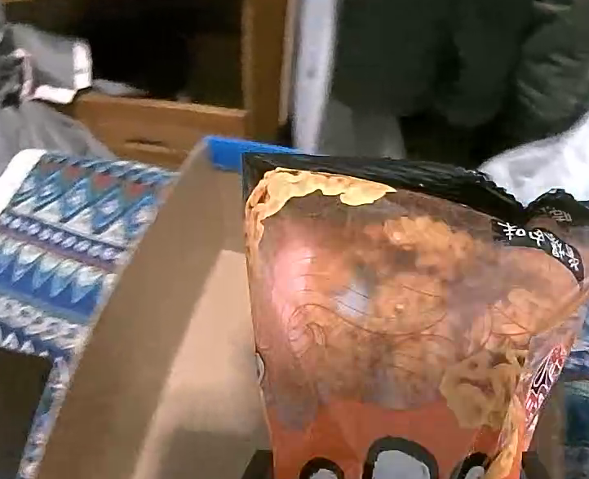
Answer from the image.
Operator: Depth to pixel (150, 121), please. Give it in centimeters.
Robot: roughly 83.1 centimeters
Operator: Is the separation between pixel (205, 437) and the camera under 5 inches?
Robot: no
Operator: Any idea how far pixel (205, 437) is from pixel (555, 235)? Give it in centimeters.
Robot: roughly 26.6 centimeters
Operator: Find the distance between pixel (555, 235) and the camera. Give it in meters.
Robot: roughly 0.103 meters
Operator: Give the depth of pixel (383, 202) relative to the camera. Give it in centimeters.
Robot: roughly 11.2 centimeters
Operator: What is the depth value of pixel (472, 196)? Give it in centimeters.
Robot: roughly 11.3 centimeters
